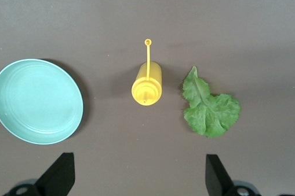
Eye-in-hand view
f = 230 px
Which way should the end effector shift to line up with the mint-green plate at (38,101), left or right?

left

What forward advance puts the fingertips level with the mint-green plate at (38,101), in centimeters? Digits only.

33.9

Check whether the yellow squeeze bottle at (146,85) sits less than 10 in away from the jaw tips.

Yep.

